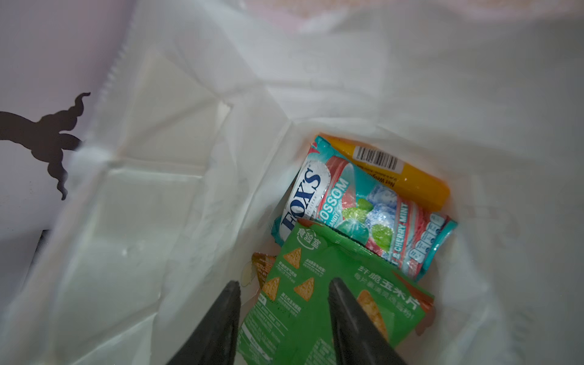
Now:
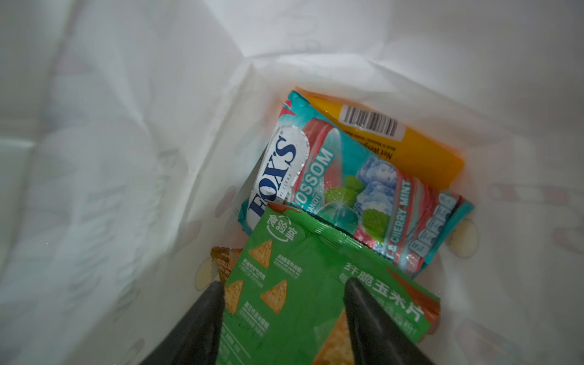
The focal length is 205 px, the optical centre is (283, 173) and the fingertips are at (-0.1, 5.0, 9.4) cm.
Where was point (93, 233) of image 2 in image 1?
[205, 227]
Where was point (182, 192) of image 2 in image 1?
[244, 207]
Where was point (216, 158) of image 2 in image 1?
[264, 184]
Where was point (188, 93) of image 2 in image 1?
[257, 145]
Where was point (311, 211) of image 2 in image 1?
[331, 226]
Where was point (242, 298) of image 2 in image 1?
[279, 289]
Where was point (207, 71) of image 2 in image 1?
[268, 131]
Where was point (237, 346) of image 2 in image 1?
[278, 322]
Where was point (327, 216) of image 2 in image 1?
[345, 230]
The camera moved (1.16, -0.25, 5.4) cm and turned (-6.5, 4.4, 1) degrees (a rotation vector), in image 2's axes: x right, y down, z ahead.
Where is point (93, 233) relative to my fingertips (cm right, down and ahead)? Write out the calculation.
Same point in image 1: (205, 227)
Lens distortion: small
Corrected for the turn = (205, 227) rotated by (6.5, -4.4, -1) degrees = (189, 206)
Disparity in x = 189 − 93 = 96 px
Pixels from centre = 189 − 283 = -94 px
Depth = (focal length × move right − pixels from centre × move ahead) ÷ disparity = (205 × 1.16 − (-94) × 5.4) ÷ 96 = (237.8 − (-507.6)) ÷ 96 = 745.4 ÷ 96 = 7.8 cm
Right of the camera = (x − centre x) × depth ÷ focal length = (93 − 283) × 7.8 ÷ 205 = -7.2 cm
Down from the camera = (y − centre y) × depth ÷ focal length = (233 − 173) × 7.8 ÷ 205 = 2.3 cm
Offset = (right, down, depth) − fingertips = (-7.2, 2.3, 7.8) − (-0.1, 5.0, 9.4) = (-7.1, -2.7, -1.6) cm
Between the fingers? no
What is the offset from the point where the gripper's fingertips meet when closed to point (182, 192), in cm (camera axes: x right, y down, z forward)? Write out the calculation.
Same point in image 1: (244, 207)
Lens distortion: small
Corrected for the turn = (244, 207) rotated by (6.5, -4.4, -1) degrees = (228, 185)
Disparity in x = 228 − 182 = 46 px
Pixels from centre = 228 − 283 = -55 px
Depth = (focal length × move right − pixels from centre × move ahead) ÷ disparity = (205 × 1.16 − (-55) × 5.4) ÷ 46 = (237.8 − (-297)) ÷ 46 = 534.8 ÷ 46 = 11.6 cm
Right of the camera = (x − centre x) × depth ÷ focal length = (182 − 283) × 11.6 ÷ 205 = -5.7 cm
Down from the camera = (y − centre y) × depth ÷ focal length = (192 − 173) × 11.6 ÷ 205 = 1.1 cm
Offset = (right, down, depth) − fingertips = (-5.7, 1.1, 11.6) − (-0.1, 5.0, 9.4) = (-5.6, -3.9, 2.2) cm
Between the fingers? no
